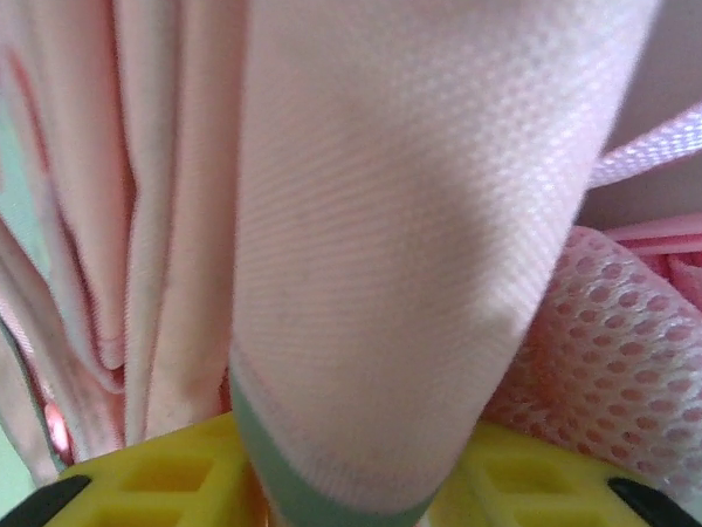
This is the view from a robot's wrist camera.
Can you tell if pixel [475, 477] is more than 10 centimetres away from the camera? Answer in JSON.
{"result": false}
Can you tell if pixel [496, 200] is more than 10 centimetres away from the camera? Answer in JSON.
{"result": false}
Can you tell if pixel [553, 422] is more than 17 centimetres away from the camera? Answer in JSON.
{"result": false}
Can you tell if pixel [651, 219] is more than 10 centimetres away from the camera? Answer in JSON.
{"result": false}
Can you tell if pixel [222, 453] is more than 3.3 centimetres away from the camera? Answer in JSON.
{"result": true}
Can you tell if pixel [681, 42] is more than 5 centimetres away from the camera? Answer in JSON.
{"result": true}
